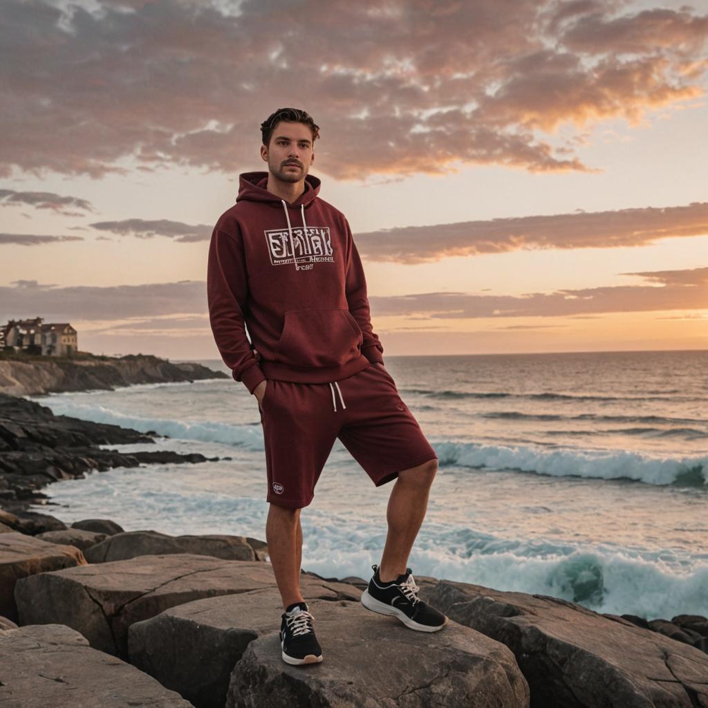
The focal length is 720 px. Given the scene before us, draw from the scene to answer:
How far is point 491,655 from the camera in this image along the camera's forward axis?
145 inches

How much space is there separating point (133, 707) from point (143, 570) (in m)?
2.66

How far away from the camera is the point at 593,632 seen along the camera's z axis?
4.65 meters

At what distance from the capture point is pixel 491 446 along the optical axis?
24.8 m

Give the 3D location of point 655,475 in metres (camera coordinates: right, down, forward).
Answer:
(8.44, 3.39, 20.20)

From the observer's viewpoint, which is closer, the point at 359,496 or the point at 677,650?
the point at 677,650

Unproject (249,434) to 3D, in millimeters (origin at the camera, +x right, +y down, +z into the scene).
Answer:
(-4534, 3510, 31469)

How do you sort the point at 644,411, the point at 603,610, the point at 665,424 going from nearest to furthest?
the point at 603,610, the point at 665,424, the point at 644,411

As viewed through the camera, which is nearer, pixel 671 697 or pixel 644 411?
pixel 671 697

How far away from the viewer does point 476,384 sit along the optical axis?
68500 millimetres

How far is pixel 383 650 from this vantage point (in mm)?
3643

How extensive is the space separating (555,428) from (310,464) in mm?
31707

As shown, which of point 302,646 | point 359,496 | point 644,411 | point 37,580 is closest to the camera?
point 302,646

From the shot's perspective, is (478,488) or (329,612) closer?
(329,612)

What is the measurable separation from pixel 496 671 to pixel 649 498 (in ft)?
47.9

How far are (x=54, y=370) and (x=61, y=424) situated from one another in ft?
146

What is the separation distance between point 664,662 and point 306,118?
3.83 metres

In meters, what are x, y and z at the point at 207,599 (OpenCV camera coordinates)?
(-0.99, 1.65, 4.85)

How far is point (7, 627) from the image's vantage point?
5078 millimetres

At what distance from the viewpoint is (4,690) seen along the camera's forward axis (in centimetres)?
347

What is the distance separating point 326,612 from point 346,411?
142cm

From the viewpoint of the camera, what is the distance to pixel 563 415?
39250 mm

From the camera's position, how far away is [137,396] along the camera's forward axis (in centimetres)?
6134
